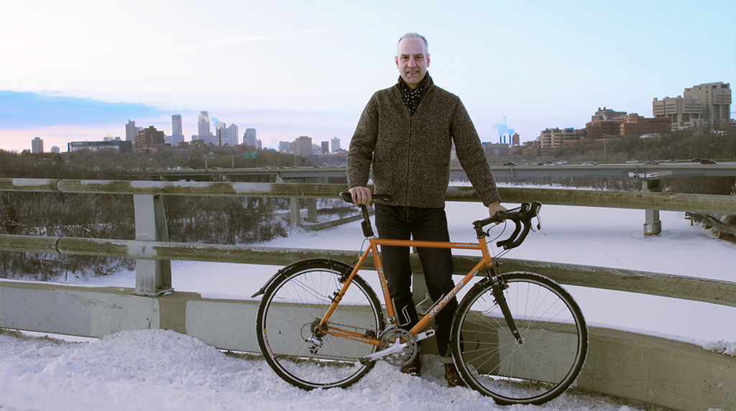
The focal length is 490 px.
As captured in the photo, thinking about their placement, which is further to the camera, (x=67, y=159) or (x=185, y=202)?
(x=67, y=159)

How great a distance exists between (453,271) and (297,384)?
117cm

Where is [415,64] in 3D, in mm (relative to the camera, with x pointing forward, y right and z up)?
(2855, 278, 820)

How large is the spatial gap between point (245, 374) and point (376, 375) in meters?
0.82

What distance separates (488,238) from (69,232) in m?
40.4

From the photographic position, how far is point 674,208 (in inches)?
104

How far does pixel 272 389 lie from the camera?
290 cm

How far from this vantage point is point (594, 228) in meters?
58.9

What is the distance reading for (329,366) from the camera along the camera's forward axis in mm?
3178

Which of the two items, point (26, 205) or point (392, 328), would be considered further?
point (26, 205)

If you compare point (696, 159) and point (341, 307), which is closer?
point (341, 307)

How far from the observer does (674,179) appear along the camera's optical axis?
189 ft

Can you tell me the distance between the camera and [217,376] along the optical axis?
299cm

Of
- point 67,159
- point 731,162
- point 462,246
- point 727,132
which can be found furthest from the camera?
point 67,159

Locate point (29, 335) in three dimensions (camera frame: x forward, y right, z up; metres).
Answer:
(3.78, -2.60, -1.00)

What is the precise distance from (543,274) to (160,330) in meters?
2.61

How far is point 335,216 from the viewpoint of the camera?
68.8 meters

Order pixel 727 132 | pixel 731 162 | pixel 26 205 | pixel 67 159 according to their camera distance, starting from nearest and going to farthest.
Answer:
pixel 26 205 → pixel 731 162 → pixel 727 132 → pixel 67 159

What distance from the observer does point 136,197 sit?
3.61 meters

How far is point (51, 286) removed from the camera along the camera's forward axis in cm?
379

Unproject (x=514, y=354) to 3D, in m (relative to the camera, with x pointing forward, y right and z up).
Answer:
(2.96, 0.88, -0.90)

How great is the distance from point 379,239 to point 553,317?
44.9 inches

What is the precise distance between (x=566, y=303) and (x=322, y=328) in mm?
1405
